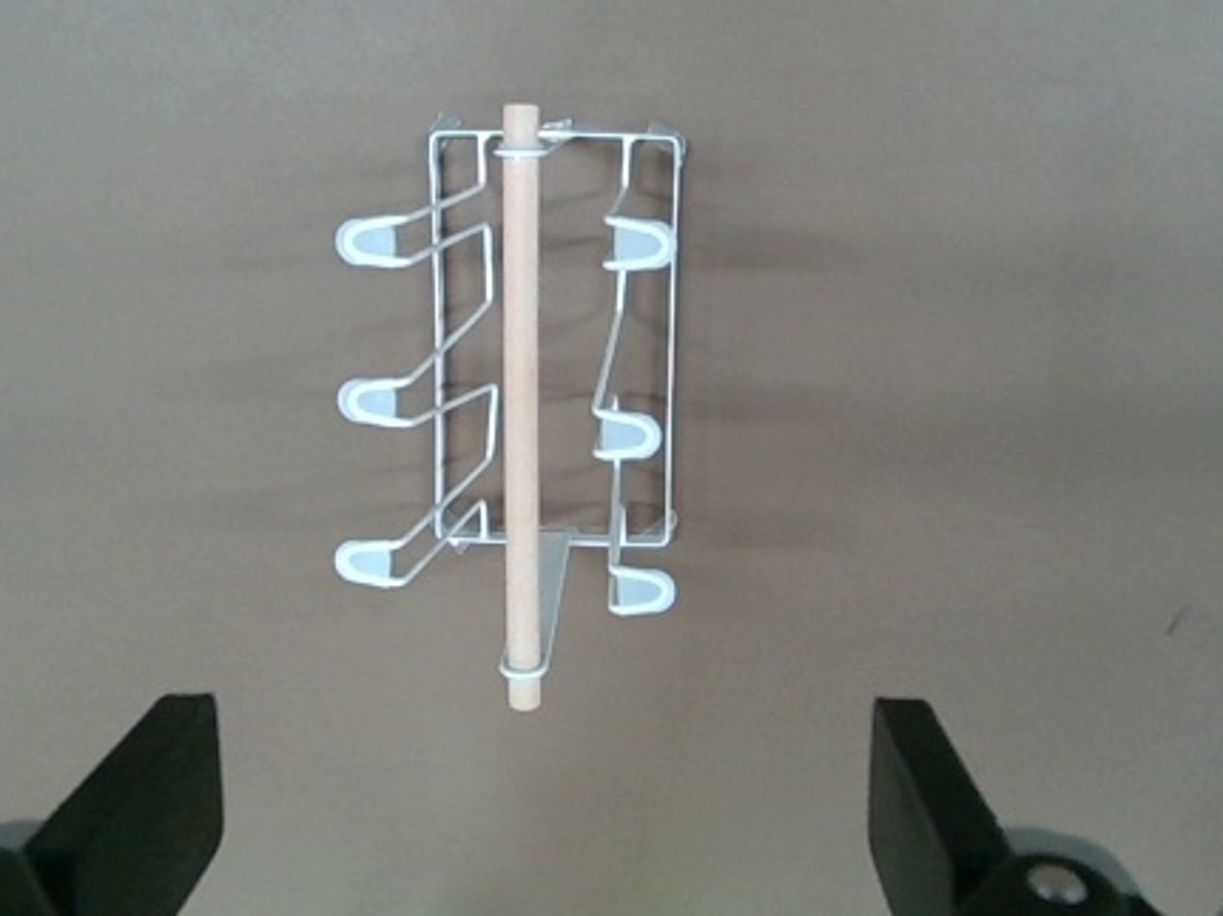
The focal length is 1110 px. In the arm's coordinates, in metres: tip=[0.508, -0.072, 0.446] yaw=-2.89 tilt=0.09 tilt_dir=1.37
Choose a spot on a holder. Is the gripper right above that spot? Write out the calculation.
Holder: at (632, 433)
Where the gripper would land: (627, 326)
Offset right in the picture: about 0.006 m
Offset up in the picture: about -0.022 m
Picture right, in the arm's axes = (cos(yaw), sin(yaw)) = (cos(-2.89), sin(-2.89)) = (-0.969, -0.249)
Picture up, in the arm's axes = (-sin(yaw), cos(yaw)) = (0.249, -0.969)
Move = offset right * picture right + offset up * picture up = 0.006 * (-0.969, -0.249) + (-0.022) * (0.249, -0.969) = (-0.011, 0.020) m
Goal = tip + move = (0.508, -0.072) + (-0.011, 0.020) = (0.497, -0.052) m
Length of the move = sqrt((-0.011)^2 + 0.020^2) = 0.023 m
Lined up (within 0.02 m)? 0.023 >= 0.02, so no
